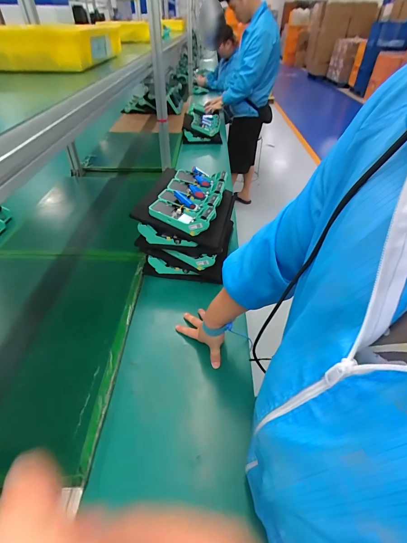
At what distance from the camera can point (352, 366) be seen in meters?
0.196

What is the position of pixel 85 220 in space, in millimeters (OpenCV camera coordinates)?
(-495, -215, 1177)

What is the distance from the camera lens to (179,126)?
218.4cm

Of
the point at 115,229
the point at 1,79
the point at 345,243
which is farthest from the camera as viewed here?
the point at 115,229

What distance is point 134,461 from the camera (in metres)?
0.538

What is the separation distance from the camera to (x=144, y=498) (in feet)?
1.618

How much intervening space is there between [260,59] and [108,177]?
1315 millimetres

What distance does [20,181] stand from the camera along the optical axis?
36.2cm

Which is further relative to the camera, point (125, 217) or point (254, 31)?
point (254, 31)

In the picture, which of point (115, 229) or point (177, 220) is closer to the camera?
point (177, 220)

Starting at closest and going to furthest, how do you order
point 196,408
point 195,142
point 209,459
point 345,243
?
1. point 345,243
2. point 209,459
3. point 196,408
4. point 195,142

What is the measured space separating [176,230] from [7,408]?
551mm

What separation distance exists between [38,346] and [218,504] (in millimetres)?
514

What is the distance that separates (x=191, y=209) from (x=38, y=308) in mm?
483

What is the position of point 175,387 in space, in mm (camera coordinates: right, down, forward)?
(-64, 262, 636)

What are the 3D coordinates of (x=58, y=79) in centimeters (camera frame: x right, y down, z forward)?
(-35.9, -47.3, 69.5)

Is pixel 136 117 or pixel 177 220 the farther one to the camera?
pixel 136 117

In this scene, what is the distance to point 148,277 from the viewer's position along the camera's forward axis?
2.881ft

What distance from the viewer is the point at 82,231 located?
115.3 cm

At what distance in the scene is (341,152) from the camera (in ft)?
0.920

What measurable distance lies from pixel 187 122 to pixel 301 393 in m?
1.886

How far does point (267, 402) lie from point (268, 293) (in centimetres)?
18.9

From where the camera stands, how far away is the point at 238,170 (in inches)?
91.21
